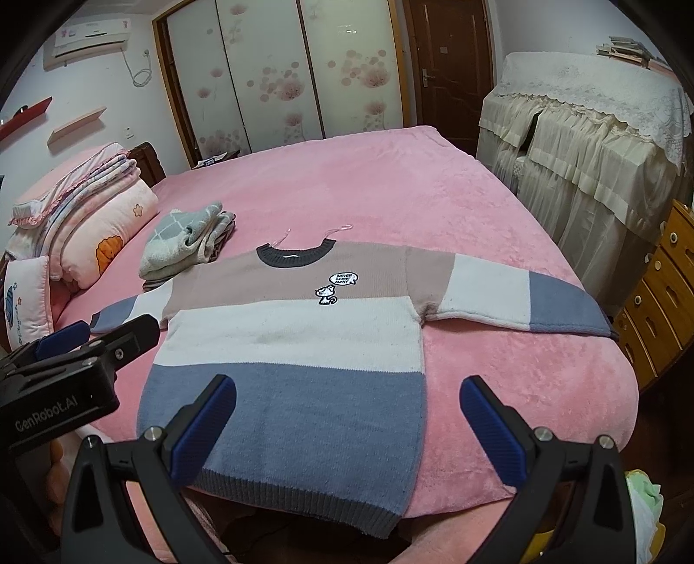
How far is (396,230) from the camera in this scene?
556 mm

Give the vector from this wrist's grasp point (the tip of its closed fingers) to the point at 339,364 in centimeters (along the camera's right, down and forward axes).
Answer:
(-1.2, 5.0, 22.0)

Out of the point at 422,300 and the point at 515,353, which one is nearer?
the point at 515,353

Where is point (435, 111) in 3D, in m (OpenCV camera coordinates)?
(0.946, -2.027, 2.226)

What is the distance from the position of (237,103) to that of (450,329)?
8.367 ft

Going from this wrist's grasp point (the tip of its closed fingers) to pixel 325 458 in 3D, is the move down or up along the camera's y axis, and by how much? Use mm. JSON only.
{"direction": "down", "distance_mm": 148}

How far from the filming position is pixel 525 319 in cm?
33.8

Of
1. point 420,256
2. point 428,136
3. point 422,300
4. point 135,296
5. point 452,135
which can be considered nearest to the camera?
point 422,300

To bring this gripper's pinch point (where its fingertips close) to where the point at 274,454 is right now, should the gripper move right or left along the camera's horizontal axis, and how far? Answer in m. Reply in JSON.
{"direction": "left", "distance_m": 0.090}

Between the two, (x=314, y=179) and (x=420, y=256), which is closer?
(x=420, y=256)

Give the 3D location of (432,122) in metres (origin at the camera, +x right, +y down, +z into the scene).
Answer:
(0.921, -1.928, 2.336)

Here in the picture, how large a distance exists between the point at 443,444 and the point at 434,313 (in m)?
0.188

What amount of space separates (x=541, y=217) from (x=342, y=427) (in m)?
1.322

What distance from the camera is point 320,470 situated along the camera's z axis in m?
0.261

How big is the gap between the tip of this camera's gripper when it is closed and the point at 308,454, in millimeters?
211

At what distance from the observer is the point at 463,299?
0.377 meters

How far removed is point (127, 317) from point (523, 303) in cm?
85.1

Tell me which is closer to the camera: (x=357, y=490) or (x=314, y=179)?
(x=357, y=490)

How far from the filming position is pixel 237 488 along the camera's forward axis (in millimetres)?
257

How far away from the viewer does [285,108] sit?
181.8cm

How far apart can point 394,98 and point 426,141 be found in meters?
1.118

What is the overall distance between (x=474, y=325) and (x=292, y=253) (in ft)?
1.265

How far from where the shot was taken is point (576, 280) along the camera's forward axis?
38.7 centimetres

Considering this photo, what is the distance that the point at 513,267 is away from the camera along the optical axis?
42.5 cm

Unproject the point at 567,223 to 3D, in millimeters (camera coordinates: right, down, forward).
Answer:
(962, -335, 833)

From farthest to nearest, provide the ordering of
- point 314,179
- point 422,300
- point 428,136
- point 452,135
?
point 452,135
point 428,136
point 314,179
point 422,300

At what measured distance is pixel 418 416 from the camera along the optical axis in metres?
0.286
